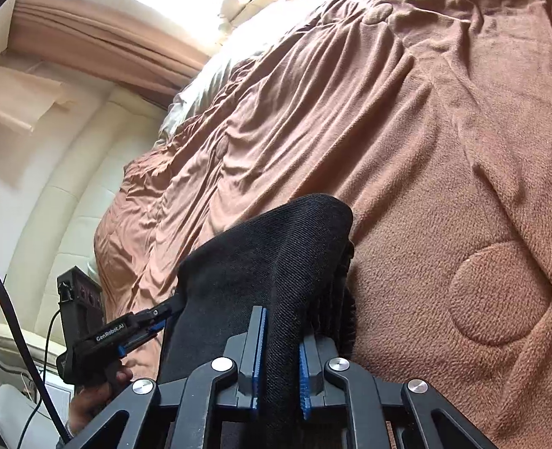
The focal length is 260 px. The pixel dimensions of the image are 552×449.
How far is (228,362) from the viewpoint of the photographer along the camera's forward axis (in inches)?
3.04

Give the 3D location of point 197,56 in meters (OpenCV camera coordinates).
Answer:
(-0.430, -0.948, 1.236)

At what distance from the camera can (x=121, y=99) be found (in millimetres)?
1372

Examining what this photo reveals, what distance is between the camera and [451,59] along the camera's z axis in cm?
14.5

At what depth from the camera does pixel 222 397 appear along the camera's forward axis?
66 mm

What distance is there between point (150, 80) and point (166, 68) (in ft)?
0.42

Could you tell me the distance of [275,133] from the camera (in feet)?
0.97

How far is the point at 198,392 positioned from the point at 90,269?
116.5 centimetres

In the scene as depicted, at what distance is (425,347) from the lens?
0.374ft

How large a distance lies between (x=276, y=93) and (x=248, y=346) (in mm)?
316

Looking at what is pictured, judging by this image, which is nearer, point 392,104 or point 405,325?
point 405,325

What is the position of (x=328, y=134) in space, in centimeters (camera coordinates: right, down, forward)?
(4.6, -8.0, 22.7)

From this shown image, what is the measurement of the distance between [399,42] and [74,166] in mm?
1527

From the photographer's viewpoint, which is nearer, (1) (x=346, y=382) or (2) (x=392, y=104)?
(1) (x=346, y=382)

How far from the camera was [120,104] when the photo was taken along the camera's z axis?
141.3cm

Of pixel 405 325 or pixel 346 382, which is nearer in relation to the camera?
pixel 346 382

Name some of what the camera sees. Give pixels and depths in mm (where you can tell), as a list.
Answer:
- black cable (6, 301)
- cream padded wall (69, 174): 1081 mm
- pants (272, 259)

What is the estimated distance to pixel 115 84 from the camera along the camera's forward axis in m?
1.28
